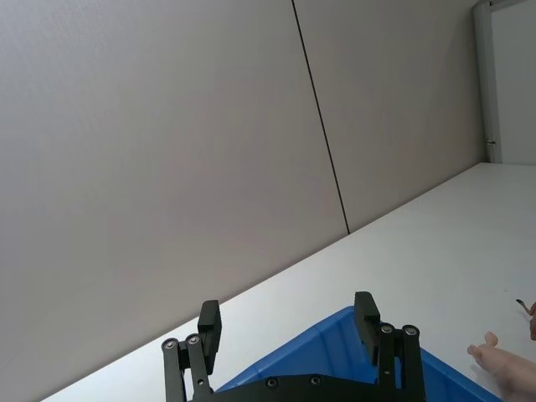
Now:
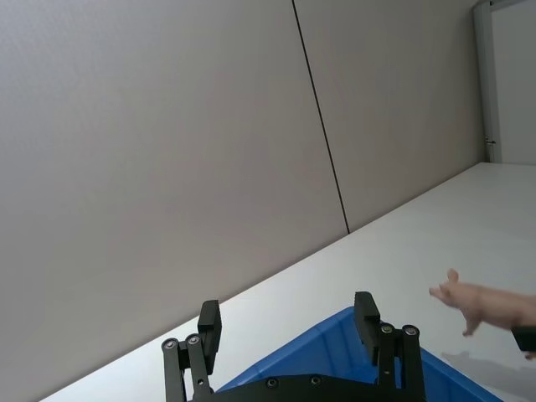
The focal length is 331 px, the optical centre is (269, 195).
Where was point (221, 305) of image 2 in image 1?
[221, 305]
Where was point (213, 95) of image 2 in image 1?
[212, 96]
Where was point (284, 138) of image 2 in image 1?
[284, 138]
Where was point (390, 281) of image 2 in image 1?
[390, 281]
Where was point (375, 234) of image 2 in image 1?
[375, 235]
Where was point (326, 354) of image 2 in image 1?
[325, 354]
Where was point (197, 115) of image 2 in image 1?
[197, 116]
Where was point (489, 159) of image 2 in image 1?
[489, 159]
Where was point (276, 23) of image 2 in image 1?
[276, 23]
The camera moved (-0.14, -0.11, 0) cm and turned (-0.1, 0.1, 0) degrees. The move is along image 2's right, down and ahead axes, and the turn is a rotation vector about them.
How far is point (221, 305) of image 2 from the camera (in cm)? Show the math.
In image 1: (221, 305)
Lens distortion: small
Corrected for the turn = (221, 305) rotated by (0.1, -0.1, 0) degrees = (220, 304)
Shift in x = 220 - 221 = -1 px, too small to triangulate
Depth ~ 54.0 cm
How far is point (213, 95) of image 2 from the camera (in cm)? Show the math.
In image 1: (212, 96)
Lens distortion: small
Corrected for the turn = (212, 96) rotated by (0.1, -0.1, 0) degrees = (211, 95)
Shift in x = 211 - 213 = -2 px, too small to triangulate
Depth ~ 50.3 cm
